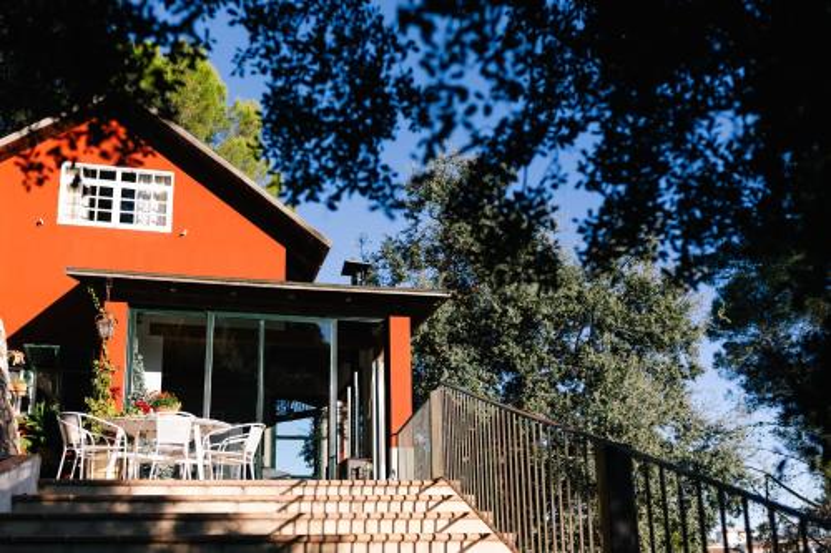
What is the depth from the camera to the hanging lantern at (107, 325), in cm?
1081.2
